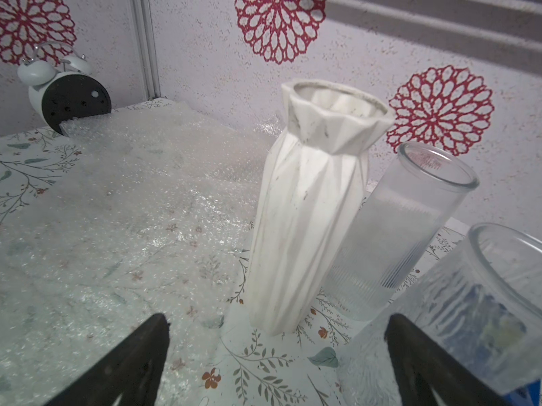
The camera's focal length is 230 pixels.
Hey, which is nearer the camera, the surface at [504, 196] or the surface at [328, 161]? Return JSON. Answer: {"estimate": "surface at [328, 161]"}
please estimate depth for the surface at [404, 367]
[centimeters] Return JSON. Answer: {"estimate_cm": 8.4}
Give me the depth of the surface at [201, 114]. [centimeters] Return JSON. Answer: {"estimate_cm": 63.7}
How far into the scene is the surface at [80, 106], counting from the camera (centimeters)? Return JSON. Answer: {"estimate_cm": 45.0}
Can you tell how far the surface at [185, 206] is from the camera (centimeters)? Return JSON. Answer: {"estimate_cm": 38.8}
